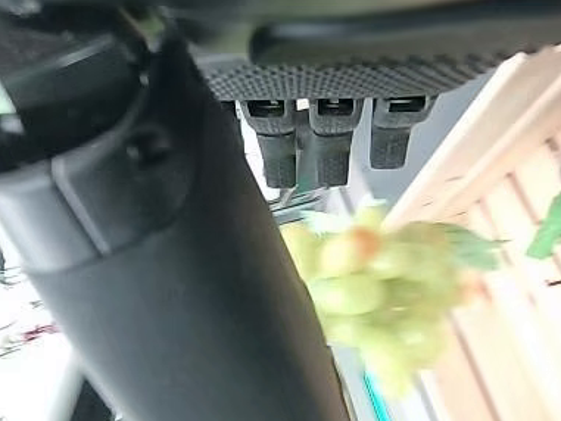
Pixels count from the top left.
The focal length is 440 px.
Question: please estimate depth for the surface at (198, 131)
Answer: 6.2 cm

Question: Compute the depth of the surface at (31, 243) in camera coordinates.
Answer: 5.7 cm

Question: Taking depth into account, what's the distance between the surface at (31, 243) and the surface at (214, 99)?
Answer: 3.2 cm

